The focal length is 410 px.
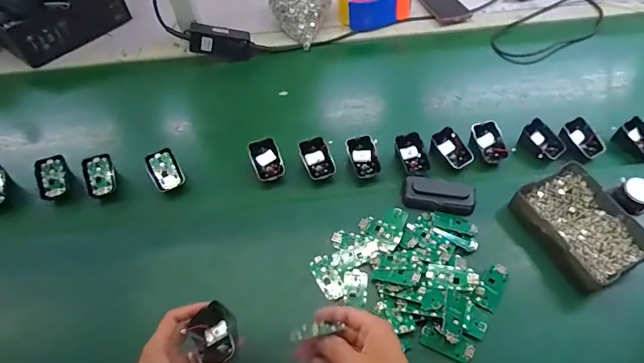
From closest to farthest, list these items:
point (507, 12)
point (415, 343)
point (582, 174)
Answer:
point (415, 343)
point (582, 174)
point (507, 12)

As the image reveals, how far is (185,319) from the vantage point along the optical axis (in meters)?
0.458

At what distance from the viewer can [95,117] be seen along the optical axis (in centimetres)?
80.9

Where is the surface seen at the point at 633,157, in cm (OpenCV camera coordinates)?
(51.4, -3.9, 66.1)

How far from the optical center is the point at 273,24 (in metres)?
0.954

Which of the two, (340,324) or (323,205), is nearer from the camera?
(340,324)

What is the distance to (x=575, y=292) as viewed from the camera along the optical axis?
1.765 ft

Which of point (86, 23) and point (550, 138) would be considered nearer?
point (550, 138)

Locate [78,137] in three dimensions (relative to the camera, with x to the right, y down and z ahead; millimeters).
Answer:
(-467, -84, 799)

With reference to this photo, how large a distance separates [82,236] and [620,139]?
87.4cm

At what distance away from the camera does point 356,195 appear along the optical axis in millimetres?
646

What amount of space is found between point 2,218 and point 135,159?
25.3 centimetres

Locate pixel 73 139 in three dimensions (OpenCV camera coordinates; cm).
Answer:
(-47.5, -8.0, 79.6)

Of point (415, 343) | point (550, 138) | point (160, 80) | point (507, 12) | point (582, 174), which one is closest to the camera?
point (415, 343)

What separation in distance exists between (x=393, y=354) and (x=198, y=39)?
66.1 cm

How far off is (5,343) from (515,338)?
0.778m

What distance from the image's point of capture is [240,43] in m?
0.814

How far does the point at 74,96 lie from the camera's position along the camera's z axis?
2.623ft

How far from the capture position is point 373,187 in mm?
661

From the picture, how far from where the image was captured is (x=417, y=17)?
88.8 centimetres

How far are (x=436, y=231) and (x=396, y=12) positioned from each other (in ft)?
1.720

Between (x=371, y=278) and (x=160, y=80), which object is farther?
(x=160, y=80)

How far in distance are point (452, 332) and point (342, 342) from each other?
156 mm
